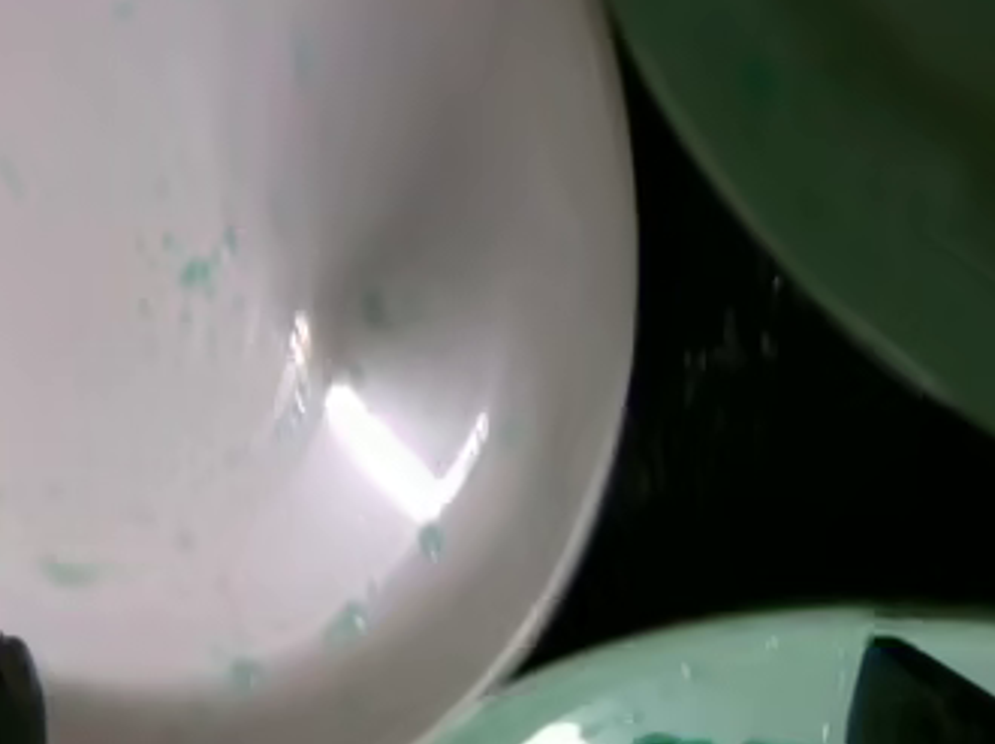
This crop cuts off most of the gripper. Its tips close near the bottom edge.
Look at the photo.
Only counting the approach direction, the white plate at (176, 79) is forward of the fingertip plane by 5.2 cm.
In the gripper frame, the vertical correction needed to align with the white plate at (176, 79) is 5.3 cm up.
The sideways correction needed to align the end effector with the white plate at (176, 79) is 3.2 cm left.
